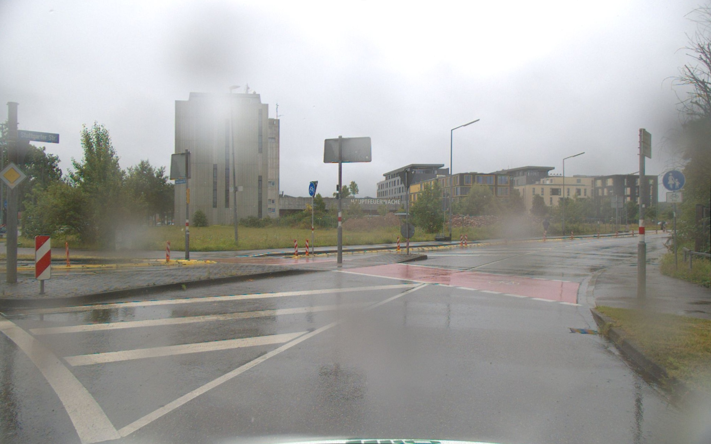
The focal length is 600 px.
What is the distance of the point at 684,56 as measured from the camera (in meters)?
6.85

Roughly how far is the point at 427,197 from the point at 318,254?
30.1 meters

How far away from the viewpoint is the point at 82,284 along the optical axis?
1092 cm

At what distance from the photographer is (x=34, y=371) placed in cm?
1053

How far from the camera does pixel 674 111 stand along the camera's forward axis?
270 inches

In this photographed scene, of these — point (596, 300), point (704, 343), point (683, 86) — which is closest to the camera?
point (683, 86)

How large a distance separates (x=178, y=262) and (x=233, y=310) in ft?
42.7

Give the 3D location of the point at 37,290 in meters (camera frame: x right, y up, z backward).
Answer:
(-5.61, -1.19, -10.35)

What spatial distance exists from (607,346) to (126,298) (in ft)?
28.0

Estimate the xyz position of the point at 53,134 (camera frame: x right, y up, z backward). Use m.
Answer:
(-6.73, 1.74, -13.06)

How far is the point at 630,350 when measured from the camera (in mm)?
7606

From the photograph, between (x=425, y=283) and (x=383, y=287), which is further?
(x=425, y=283)

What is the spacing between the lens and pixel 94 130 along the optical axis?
104 ft

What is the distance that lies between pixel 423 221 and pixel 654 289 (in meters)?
43.8

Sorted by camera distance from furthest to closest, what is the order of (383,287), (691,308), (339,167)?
(339,167)
(383,287)
(691,308)

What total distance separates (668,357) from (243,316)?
6224mm

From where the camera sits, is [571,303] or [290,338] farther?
[571,303]

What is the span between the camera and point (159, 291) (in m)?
12.3

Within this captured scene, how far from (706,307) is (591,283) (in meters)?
4.61

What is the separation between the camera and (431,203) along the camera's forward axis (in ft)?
194

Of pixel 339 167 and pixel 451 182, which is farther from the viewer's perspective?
pixel 451 182

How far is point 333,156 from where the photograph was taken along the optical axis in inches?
827

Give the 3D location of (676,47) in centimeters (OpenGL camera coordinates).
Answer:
(356, 184, -675)
